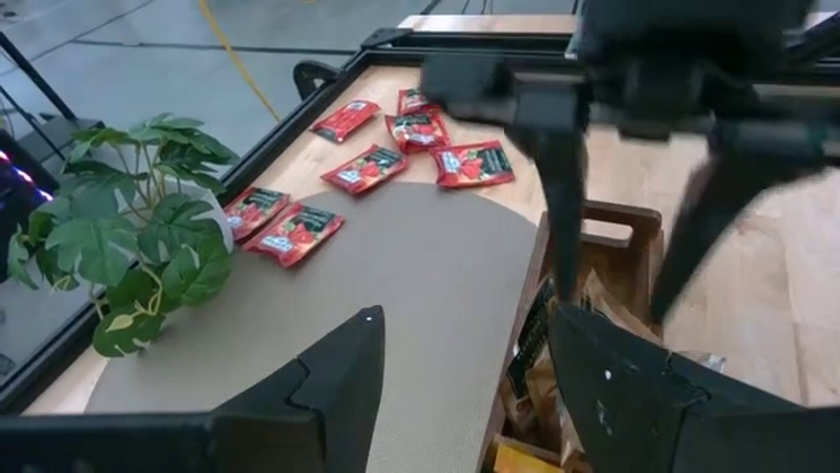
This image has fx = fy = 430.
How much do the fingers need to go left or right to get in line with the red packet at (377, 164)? Just about 6.0cm left.
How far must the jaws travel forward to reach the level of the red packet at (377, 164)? Estimated 35.1cm.
